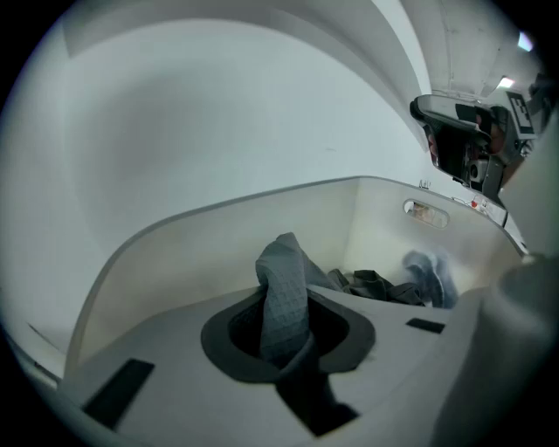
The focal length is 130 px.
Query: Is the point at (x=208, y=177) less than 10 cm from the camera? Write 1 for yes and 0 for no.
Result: 0
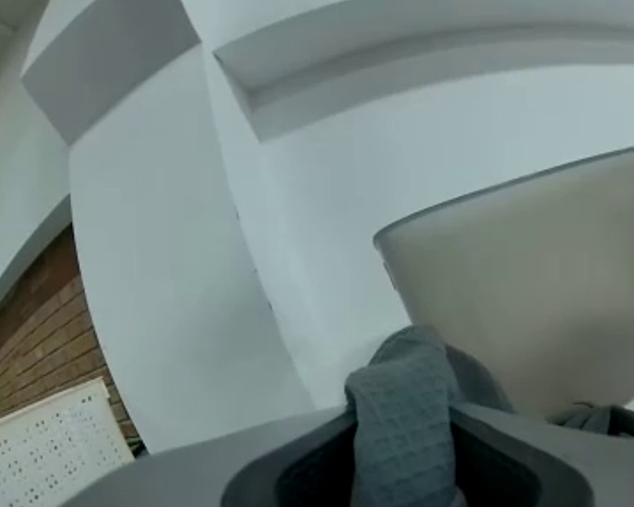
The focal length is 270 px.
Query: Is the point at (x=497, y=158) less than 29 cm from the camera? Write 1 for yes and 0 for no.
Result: 0
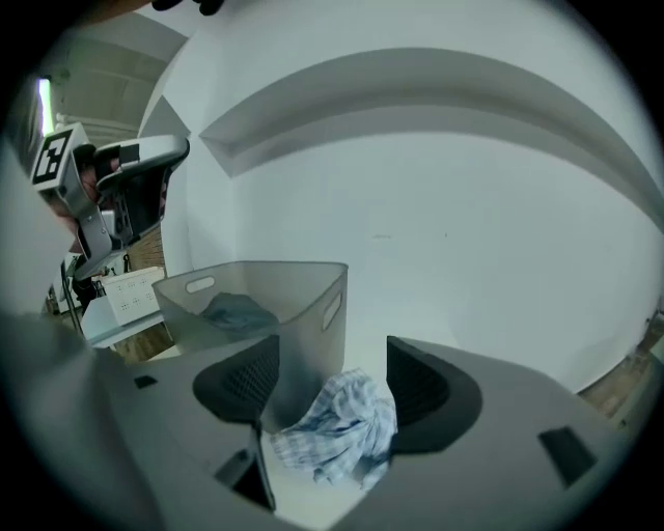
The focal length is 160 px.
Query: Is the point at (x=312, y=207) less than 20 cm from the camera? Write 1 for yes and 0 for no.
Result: 0
